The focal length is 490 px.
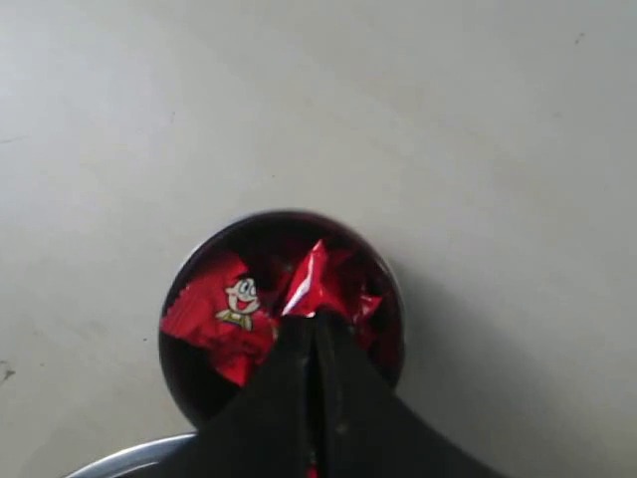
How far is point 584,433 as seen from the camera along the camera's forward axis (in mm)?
201

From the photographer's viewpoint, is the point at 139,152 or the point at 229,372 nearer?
the point at 229,372

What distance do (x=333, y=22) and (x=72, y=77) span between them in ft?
0.39

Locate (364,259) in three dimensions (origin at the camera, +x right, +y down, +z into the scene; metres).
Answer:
(0.014, 0.012, 0.140)

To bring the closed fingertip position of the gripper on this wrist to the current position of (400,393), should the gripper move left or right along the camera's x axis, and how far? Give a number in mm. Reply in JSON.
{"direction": "right", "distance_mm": 35}

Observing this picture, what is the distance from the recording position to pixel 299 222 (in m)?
0.14

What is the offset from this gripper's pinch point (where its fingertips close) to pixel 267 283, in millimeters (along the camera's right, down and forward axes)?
(-14, -13, 23)

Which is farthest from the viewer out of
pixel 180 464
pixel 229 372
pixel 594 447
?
pixel 594 447

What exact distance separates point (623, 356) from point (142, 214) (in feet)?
0.69

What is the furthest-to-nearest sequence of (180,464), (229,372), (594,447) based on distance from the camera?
(594,447) > (229,372) > (180,464)

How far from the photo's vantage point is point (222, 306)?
13.5 centimetres

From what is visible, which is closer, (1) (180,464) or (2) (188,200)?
(1) (180,464)

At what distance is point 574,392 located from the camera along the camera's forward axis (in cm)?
20.2

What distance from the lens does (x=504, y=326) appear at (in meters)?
0.20

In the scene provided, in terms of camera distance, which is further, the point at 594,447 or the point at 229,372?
the point at 594,447

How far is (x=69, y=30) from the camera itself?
8.66 inches

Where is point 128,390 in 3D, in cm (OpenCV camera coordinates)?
(-7.8, 7.2, 20.5)

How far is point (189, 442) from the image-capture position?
0.219 ft

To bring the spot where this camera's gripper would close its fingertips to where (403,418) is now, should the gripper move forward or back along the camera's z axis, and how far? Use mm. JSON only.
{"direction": "back", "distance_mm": 47}

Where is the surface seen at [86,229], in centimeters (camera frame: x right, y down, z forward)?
(-9.9, 0.5, 21.1)

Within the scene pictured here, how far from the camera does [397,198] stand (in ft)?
0.69

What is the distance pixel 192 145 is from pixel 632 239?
0.19 m

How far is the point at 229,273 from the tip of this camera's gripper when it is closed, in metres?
0.03

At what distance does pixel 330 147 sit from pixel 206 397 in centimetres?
11.8

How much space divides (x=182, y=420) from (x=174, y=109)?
0.13 metres

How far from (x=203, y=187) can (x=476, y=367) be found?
13.7 centimetres

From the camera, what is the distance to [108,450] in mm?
203
